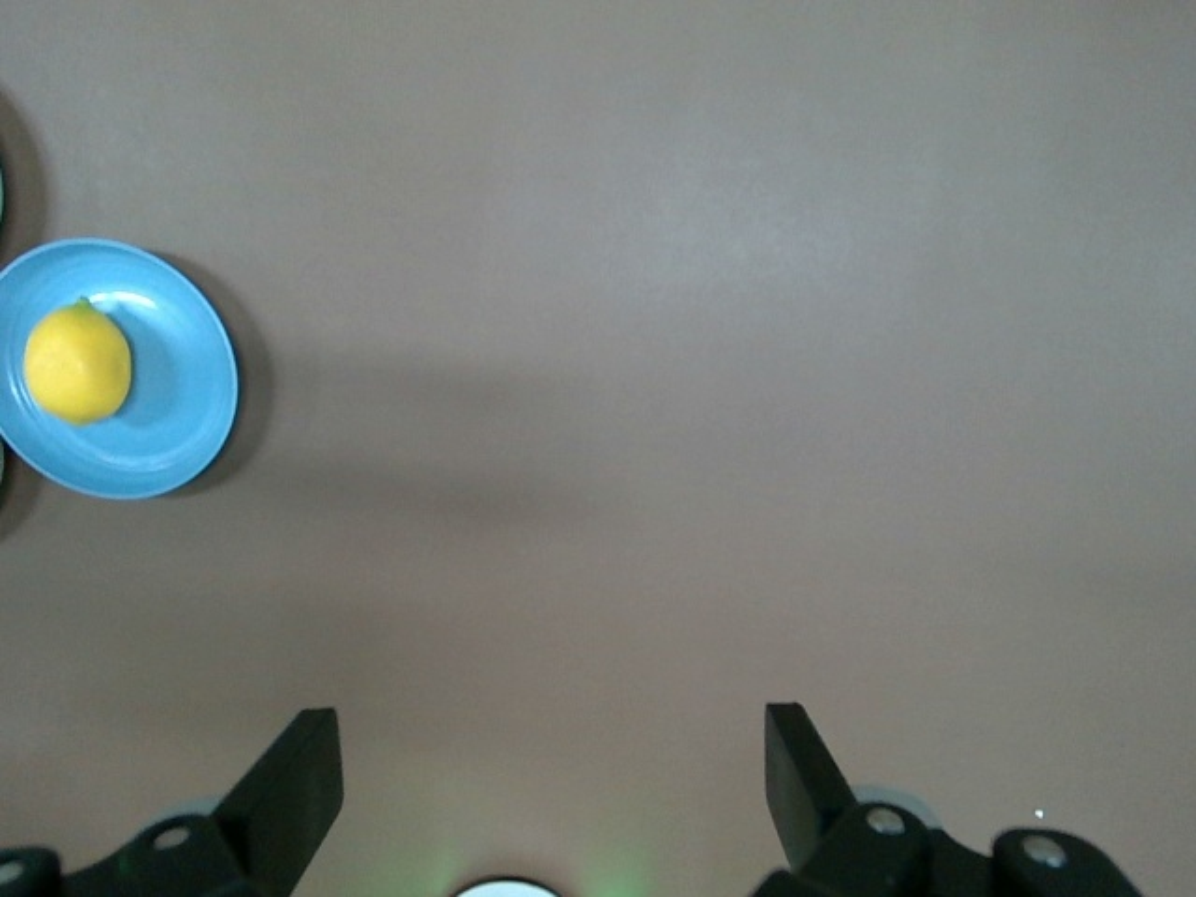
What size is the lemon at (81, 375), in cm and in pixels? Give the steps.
Physical span ≈ 8.1 cm
Edges: (51, 313), (103, 418)
Span in pixels = √((103 − 51)² + (418 − 313)²) = 117 px
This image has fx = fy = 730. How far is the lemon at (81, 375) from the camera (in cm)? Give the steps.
Distance from the camera = focal length × physical span ÷ span in pixels = 730 × 8.1 ÷ 117 = 50.5 cm
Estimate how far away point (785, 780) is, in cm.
13.2
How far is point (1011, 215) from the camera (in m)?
0.540
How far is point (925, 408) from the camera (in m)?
0.576
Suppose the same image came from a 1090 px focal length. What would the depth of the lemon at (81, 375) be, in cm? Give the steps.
Distance from the camera = focal length × physical span ÷ span in pixels = 1090 × 8.1 ÷ 117 = 75.5 cm
